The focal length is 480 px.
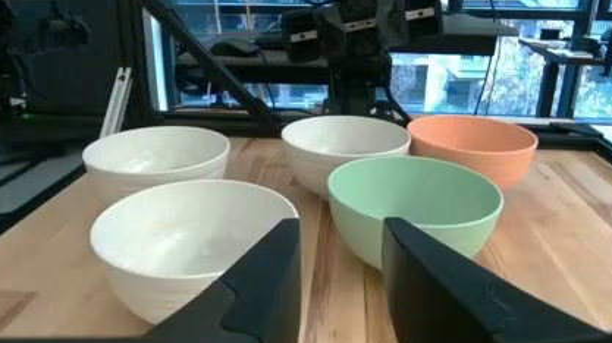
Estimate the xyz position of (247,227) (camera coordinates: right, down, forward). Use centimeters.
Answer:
(-5.1, 4.9, 41.7)

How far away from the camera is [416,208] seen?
18.98 inches

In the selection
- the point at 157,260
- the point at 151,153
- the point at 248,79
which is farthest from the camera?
the point at 248,79

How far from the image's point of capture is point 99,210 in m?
0.537

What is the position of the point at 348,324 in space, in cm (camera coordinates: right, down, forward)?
(3.2, 11.7, 36.6)

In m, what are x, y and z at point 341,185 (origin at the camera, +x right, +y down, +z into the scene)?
(0.034, 0.013, 0.459)

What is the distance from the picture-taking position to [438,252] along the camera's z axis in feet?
0.280

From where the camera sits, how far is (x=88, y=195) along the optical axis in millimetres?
574

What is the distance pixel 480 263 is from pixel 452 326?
41.5 cm

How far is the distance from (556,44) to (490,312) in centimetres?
296.5

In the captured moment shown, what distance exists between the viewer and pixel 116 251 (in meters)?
0.371

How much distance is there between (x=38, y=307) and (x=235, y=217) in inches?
6.73

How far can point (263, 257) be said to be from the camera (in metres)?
0.083

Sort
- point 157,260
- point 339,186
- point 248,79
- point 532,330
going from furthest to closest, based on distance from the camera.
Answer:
1. point 248,79
2. point 339,186
3. point 157,260
4. point 532,330

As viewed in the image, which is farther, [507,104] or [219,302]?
[507,104]

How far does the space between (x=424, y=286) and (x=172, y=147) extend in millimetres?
532

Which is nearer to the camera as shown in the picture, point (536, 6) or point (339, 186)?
point (339, 186)

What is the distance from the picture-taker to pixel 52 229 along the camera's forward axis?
0.492 m

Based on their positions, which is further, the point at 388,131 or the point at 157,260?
the point at 388,131

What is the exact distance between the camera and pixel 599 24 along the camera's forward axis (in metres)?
3.850

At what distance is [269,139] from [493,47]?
63.6 centimetres

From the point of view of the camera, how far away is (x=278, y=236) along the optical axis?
9.4cm

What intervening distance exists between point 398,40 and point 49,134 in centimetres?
63.6
